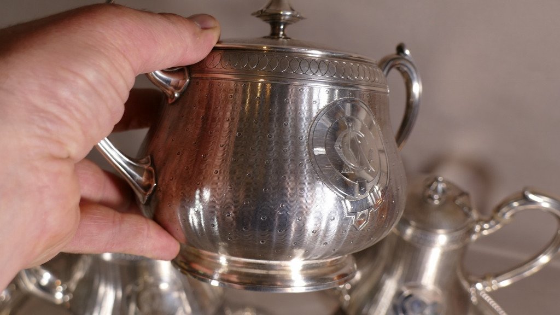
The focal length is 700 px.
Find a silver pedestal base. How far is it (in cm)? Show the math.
Location: (265, 272)
Edges: (175, 265), (353, 276)
Span in pixels = √((353 - 175)² + (276 - 265)²) = 178 px
Physical span ≈ 9.1 cm
Distance from the camera = focal length × physical span / span in pixels = 700 × 9.1 / 178 = 35.8 cm
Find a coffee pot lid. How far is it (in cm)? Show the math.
Location: (437, 214)
Edges: (406, 206), (475, 222)
Span in pixels = √((475 - 406)² + (222 - 206)²) = 71 px
Physical span ≈ 4.7 cm
Distance from the camera = focal length × physical span / span in pixels = 700 × 4.7 / 71 = 46.3 cm
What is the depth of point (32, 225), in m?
0.321
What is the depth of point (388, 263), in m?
0.477
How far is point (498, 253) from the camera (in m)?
0.579
